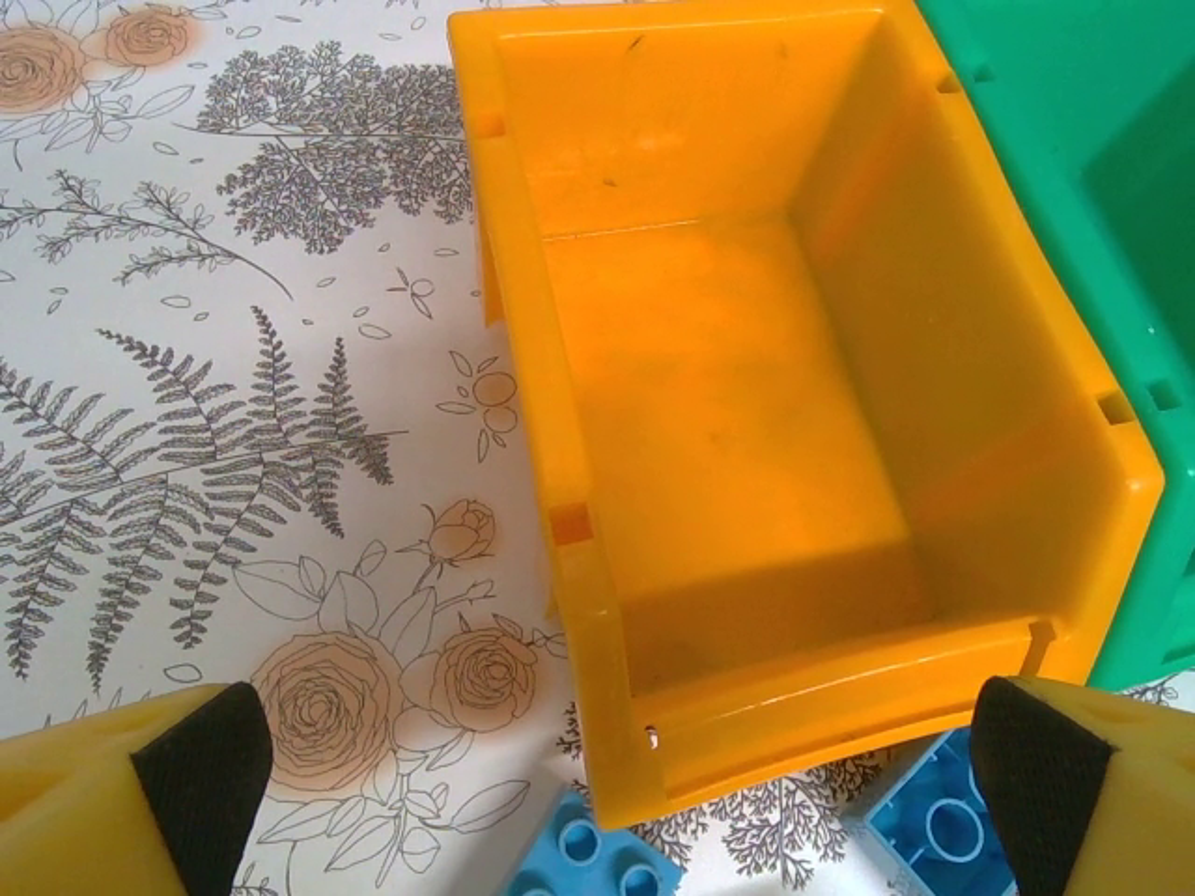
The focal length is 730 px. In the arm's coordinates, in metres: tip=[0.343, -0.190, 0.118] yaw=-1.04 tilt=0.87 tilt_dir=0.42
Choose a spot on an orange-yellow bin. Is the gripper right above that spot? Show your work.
Orange-yellow bin: pixel (848, 476)
Spot straight below the gripper: (586, 730)
Gap right in the image ≈ 0.084 m
Gap up in the image ≈ 0.072 m
Image right, in the arm's axes = (cos(yaw), sin(yaw)) = (cos(-1.04), sin(-1.04)) = (0.506, -0.862)
Image up, in the arm's axes = (-sin(yaw), cos(yaw)) = (0.862, 0.506)
Move = gap right * image right + gap up * image up = 0.084 * (0.506, -0.862) + 0.072 * (0.862, 0.506) = (0.105, -0.036) m
Goal = tip + move = (0.343, -0.190) + (0.105, -0.036) = (0.448, -0.226) m
Distance to move = sqrt(0.105^2 + (-0.036)^2) = 0.111 m
Lined up (within 0.02 m)? 0.111 >= 0.02, so no
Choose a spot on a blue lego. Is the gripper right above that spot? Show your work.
Blue lego: pixel (574, 859)
Spot straight below the gripper: (586, 730)
Gap right in the image ≈ 0.001 m
Gap up in the image ≈ -0.026 m
Image right, in the arm's axes = (cos(yaw), sin(yaw)) = (cos(-1.04), sin(-1.04)) = (0.506, -0.862)
Image up, in the arm's axes = (-sin(yaw), cos(yaw)) = (0.862, 0.506)
Move = gap right * image right + gap up * image up = 0.001 * (0.506, -0.862) + (-0.026) * (0.862, 0.506) = (-0.022, -0.014) m
Goal = tip + move = (0.343, -0.190) + (-0.022, -0.014) = (0.321, -0.204) m
Distance to move = sqrt((-0.022)^2 + (-0.014)^2) = 0.026 m
Lined up (within 0.02 m)? 0.026 >= 0.02, so no
